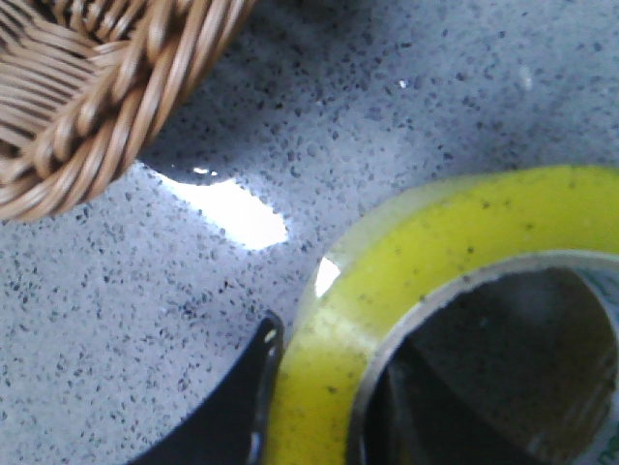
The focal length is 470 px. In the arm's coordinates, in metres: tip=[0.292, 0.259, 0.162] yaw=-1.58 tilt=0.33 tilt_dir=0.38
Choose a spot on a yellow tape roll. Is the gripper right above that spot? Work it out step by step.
Yellow tape roll: pixel (448, 230)
Where the gripper would land: (315, 351)
Offset right in the picture ≈ 0.030 m
Offset up in the picture ≈ 0.030 m
Picture right, in the arm's axes = (cos(yaw), sin(yaw)) = (cos(-1.58), sin(-1.58)) = (-0.009, -1.000)
Picture up, in the arm's axes = (-sin(yaw), cos(yaw)) = (1.000, -0.009)
Move = offset right × picture right + offset up × picture up = 0.030 × (-0.009, -1.000) + 0.030 × (1.000, -0.009) = (0.030, -0.030) m
Goal = tip + move = (0.292, 0.259) + (0.030, -0.030) = (0.322, 0.229) m
Distance to move = √(0.030² + (-0.030)²) = 0.042 m
Lined up (within 0.02 m)? 0.042 ≥ 0.02, so no
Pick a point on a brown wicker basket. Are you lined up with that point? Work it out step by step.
Brown wicker basket: pixel (108, 108)
Where the gripper would land: (315, 351)
Offset right in the picture ≈ -0.036 m
Offset up in the picture ≈ 0.057 m
Picture right, in the arm's axes = (cos(yaw), sin(yaw)) = (cos(-1.58), sin(-1.58)) = (-0.009, -1.000)
Picture up, in the arm's axes = (-sin(yaw), cos(yaw)) = (1.000, -0.009)
Move = offset right × picture right + offset up × picture up = -0.036 × (-0.009, -1.000) + 0.057 × (1.000, -0.009) = (0.057, 0.035) m
Goal = tip + move = (0.292, 0.259) + (0.057, 0.035) = (0.349, 0.294) m
Distance to move = √(0.057² + 0.035²) = 0.067 m
Lined up (within 0.02 m)? 0.067 ≥ 0.02, so no
